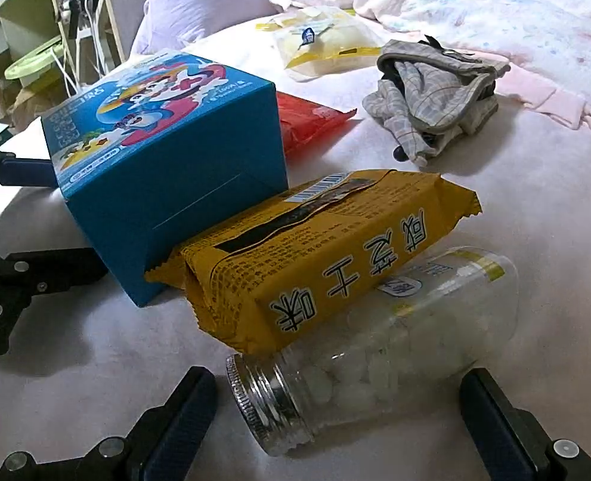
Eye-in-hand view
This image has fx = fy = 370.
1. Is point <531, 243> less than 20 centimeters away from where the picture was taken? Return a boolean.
True
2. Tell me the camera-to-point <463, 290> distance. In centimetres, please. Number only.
9.6
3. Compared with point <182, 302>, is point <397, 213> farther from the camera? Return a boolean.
False
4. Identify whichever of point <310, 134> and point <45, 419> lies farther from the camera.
point <310, 134>
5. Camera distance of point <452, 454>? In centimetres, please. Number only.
9.0
